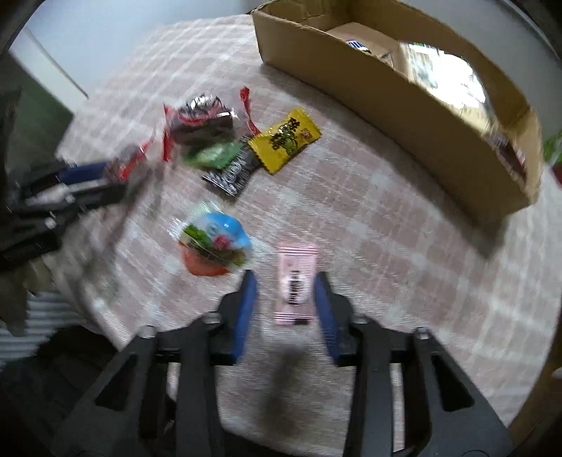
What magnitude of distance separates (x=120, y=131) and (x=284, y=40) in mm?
188

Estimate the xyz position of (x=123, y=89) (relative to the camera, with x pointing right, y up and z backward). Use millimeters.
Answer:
(-221, 184, -197)

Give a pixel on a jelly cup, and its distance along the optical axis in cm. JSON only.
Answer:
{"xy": [213, 243], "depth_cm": 11.2}

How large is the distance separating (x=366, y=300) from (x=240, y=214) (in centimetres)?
9.4

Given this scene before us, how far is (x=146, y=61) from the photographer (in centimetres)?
20.9

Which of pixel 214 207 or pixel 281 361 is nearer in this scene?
pixel 281 361

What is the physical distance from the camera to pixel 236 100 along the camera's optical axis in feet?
0.53

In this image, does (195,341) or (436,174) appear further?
(436,174)

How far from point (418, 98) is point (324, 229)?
0.319 ft

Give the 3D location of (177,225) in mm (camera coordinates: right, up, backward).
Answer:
(-72, -2, -138)

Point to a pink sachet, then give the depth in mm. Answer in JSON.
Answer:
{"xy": [297, 285], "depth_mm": 121}

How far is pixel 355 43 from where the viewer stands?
0.14m

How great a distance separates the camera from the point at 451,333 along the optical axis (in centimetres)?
10.2

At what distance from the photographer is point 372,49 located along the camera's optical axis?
0.529ft

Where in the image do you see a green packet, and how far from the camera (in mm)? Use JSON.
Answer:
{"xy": [216, 155], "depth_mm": 139}

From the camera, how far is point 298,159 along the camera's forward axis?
14.3cm

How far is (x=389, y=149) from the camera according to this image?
13.9 cm

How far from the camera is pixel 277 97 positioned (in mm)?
159

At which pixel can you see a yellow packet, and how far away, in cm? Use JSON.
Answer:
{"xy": [285, 139], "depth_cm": 13.7}

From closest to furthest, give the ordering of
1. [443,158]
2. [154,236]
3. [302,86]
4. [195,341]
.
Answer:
[195,341] < [443,158] < [154,236] < [302,86]
